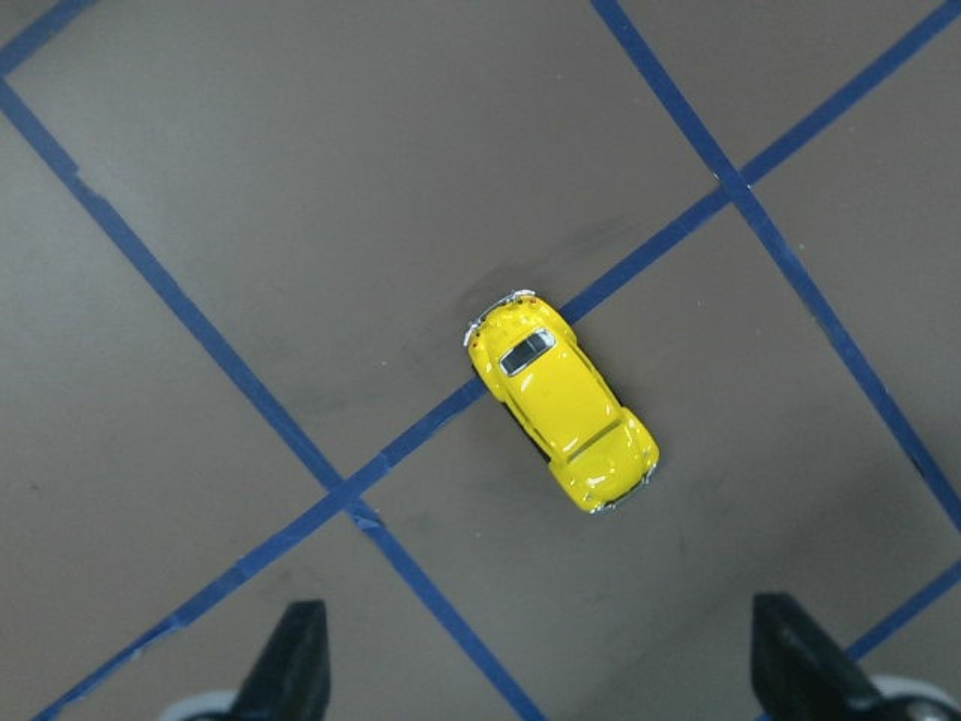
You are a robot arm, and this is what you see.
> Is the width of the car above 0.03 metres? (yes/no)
Yes.
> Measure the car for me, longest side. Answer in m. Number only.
0.109
